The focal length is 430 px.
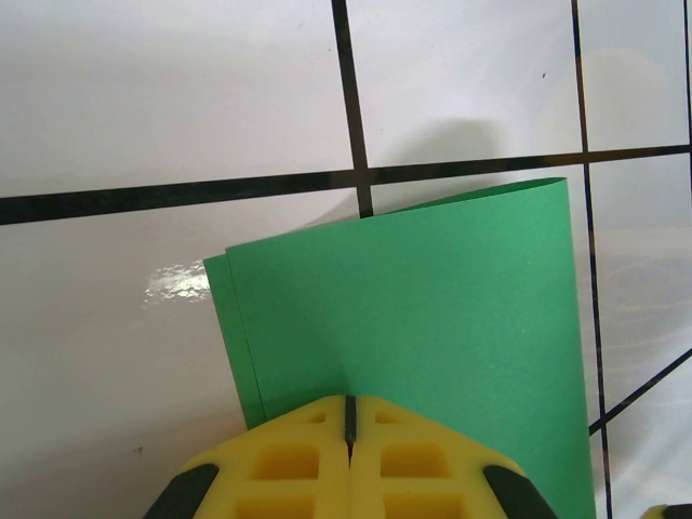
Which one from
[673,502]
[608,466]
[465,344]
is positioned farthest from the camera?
[673,502]

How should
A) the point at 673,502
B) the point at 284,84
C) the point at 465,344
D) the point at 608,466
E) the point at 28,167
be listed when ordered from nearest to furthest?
1. the point at 28,167
2. the point at 284,84
3. the point at 465,344
4. the point at 608,466
5. the point at 673,502

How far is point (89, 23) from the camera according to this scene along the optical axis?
0.223 feet

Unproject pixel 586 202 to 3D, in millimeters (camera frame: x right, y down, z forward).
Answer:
(87, -21, 153)

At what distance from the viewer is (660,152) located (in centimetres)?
18.6

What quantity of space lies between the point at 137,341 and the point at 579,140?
0.496 ft

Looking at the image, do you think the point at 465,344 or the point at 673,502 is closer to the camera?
the point at 465,344

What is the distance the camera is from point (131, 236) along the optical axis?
0.237ft

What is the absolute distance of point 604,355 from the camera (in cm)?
16.3

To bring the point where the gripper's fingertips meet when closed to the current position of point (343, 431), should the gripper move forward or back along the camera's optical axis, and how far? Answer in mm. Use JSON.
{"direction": "back", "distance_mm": 20}

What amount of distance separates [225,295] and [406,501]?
47 millimetres

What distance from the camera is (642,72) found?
0.175 metres

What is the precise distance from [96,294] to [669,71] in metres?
0.239

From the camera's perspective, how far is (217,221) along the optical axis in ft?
0.263

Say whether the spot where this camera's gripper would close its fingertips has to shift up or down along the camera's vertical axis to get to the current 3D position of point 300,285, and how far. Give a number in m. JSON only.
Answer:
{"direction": "up", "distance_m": 0.029}

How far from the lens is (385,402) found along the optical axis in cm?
8.5

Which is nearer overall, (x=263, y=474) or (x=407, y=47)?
(x=263, y=474)

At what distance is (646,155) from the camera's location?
17.9 centimetres

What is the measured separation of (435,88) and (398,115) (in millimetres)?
15

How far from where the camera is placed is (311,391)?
9.1 centimetres

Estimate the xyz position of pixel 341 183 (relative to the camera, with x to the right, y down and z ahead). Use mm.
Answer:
(-1, -17, 95)

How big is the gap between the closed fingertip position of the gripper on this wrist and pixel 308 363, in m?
0.016

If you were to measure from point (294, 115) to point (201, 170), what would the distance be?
2.3 centimetres

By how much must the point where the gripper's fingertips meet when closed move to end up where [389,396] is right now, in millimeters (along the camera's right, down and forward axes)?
(10, -2, 9)

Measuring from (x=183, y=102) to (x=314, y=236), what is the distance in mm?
35

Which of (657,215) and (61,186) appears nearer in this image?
(61,186)

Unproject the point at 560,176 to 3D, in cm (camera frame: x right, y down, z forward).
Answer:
(7.3, -2.9, 14.3)
